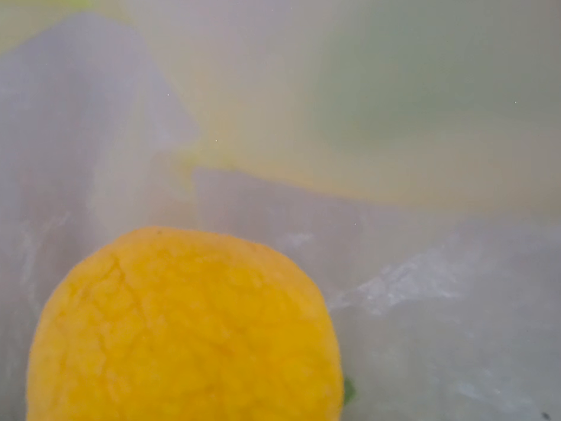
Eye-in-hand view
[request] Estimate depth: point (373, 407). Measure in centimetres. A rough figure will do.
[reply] 13 centimeters
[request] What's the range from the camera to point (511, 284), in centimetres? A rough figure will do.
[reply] 16 centimeters
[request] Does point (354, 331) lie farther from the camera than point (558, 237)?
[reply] no
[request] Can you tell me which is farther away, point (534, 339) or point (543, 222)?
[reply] point (543, 222)
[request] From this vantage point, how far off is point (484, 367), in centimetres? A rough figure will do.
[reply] 14 centimeters
